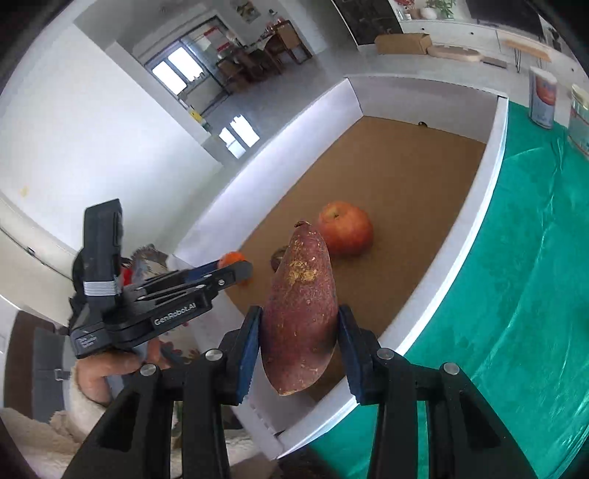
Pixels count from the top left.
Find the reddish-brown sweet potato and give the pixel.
(300, 279)
